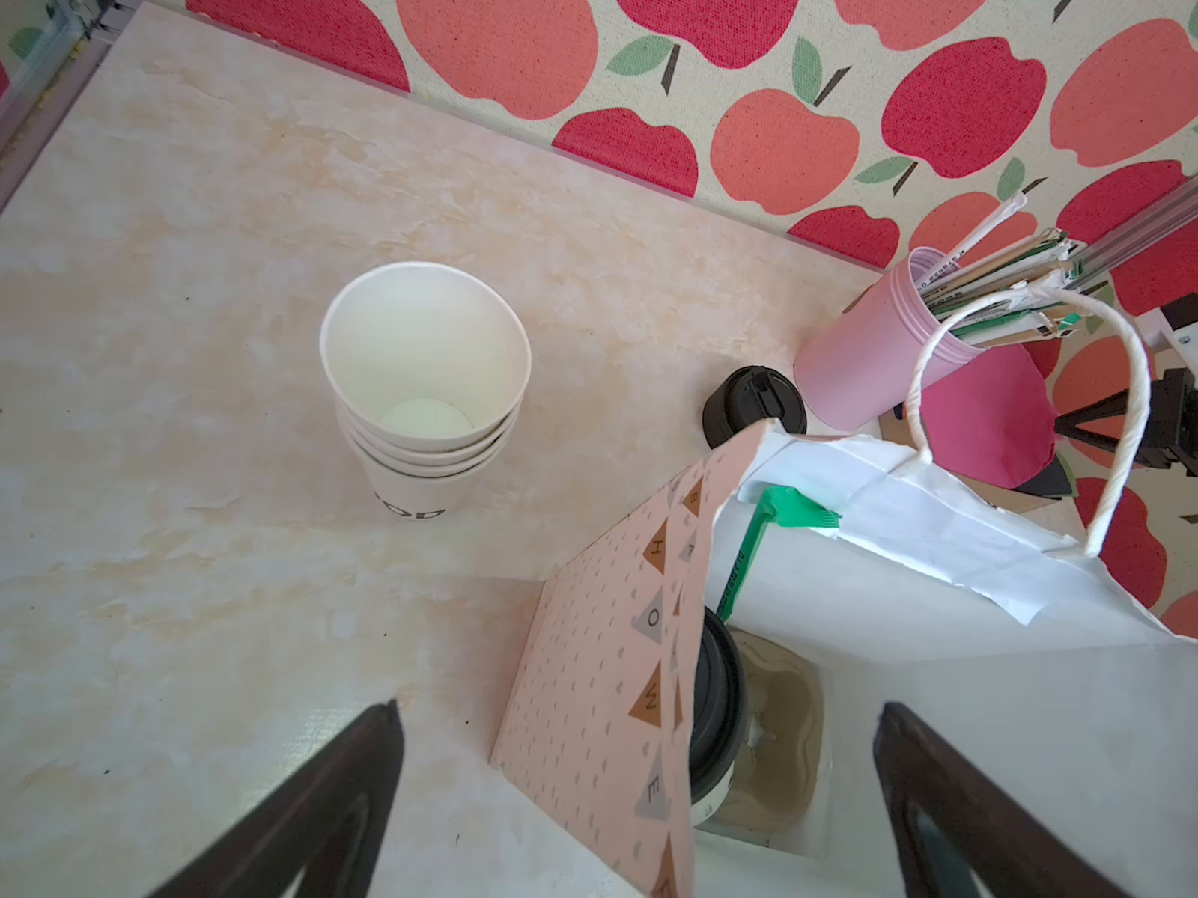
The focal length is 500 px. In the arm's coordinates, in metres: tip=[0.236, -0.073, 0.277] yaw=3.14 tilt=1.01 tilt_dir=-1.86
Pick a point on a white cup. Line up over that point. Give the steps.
White cup: at (425, 353)
Spot straight below the gripper: (463, 720)
Error right in the image ≈ -0.058 m
Error up in the image ≈ 0.173 m
Image right, in the arm's axes = (cos(yaw), sin(yaw)) = (cos(3.14), sin(3.14)) = (-1.000, 0.002)
Image up, in the arm's axes = (-sin(yaw), cos(yaw)) = (-0.002, -1.000)
Move = error right · image right + error up · image up = -0.058 · (-1.000, 0.002) + 0.173 · (-0.002, -1.000) = (0.058, -0.173) m
Target = tip + move = (0.236, -0.073) + (0.058, -0.173) = (0.294, -0.246) m
Length of the move = √(0.058² + (-0.173)²) = 0.182 m
Lined up before moving (within 0.02 m)? 0.182 ≥ 0.02, so no
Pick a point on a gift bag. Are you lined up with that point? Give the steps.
Gift bag: at (944, 609)
Spot straight below the gripper: (463, 720)
Error right in the image ≈ 0.193 m
Error up in the image ≈ 0.043 m
Image right, in the arm's axes = (cos(yaw), sin(yaw)) = (cos(3.14), sin(3.14)) = (-1.000, 0.002)
Image up, in the arm's axes = (-sin(yaw), cos(yaw)) = (-0.002, -1.000)
Move = error right · image right + error up · image up = 0.193 · (-1.000, 0.002) + 0.043 · (-0.002, -1.000) = (-0.193, -0.043) m
Target = tip + move = (0.236, -0.073) + (-0.193, -0.043) = (0.043, -0.116) m
Length of the move = √((-0.193)² + (-0.043)²) = 0.198 m
Lined up (within 0.02 m)? 0.198 ≥ 0.02, so no
